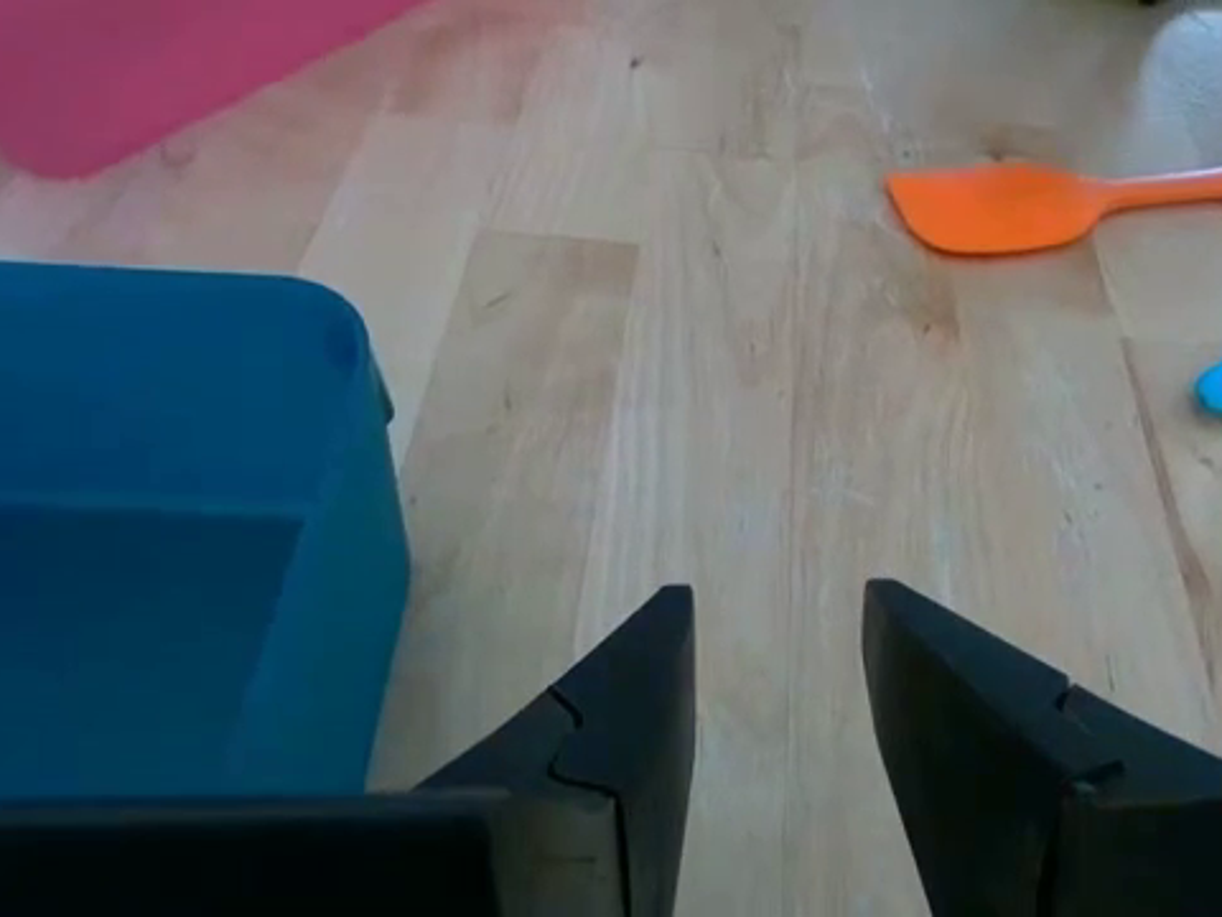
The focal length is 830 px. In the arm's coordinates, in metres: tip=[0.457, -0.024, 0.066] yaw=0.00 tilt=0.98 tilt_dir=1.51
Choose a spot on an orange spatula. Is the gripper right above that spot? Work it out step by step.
Orange spatula: pixel (1004, 207)
Going straight down, the gripper lands at: (721, 765)
Error right in the picture ~ 0.091 m
Error up in the picture ~ 0.168 m
Picture right, in the arm's axes = (cos(yaw), sin(yaw)) = (cos(0.00), sin(0.00)) = (1.000, 0.000)
Picture up, in the arm's axes = (-sin(yaw), cos(yaw)) = (0.000, 1.000)
Move = error right * picture right + error up * picture up = 0.091 * (1.000, 0.000) + 0.168 * (0.000, 1.000) = (0.091, 0.168) m
Target = tip + move = (0.457, -0.024) + (0.091, 0.168) = (0.548, 0.144) m
Length of the move = sqrt(0.091**2 + 0.168**2) = 0.191 m
Lined up (within 0.02 m)? 0.191 >= 0.02, so no
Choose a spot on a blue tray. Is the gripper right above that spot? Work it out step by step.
Blue tray: pixel (143, 546)
Going straight down, the gripper lands at: (721, 765)
Error right in the picture ~ -0.129 m
Error up in the picture ~ 0.045 m
Picture right, in the arm's axes = (cos(yaw), sin(yaw)) = (cos(0.00), sin(0.00)) = (1.000, 0.000)
Picture up, in the arm's axes = (-sin(yaw), cos(yaw)) = (0.000, 1.000)
Move = error right * picture right + error up * picture up = -0.129 * (1.000, 0.000) + 0.045 * (0.000, 1.000) = (-0.129, 0.045) m
Target = tip + move = (0.457, -0.024) + (-0.129, 0.045) = (0.328, 0.021) m
Length of the move = sqrt((-0.129)**2 + 0.045**2) = 0.137 m
Lined up (within 0.02 m)? 0.137 >= 0.02, so no
